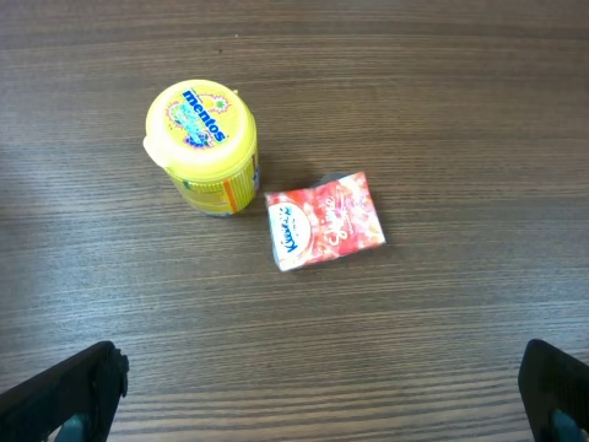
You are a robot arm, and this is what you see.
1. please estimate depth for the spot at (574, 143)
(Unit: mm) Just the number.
321
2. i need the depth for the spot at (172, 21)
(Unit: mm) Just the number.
334
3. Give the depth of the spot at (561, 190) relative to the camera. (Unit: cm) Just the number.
30.9
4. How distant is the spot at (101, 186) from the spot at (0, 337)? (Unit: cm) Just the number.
11.6
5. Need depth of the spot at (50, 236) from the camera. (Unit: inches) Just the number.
11.2
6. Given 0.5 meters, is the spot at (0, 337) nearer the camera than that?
yes
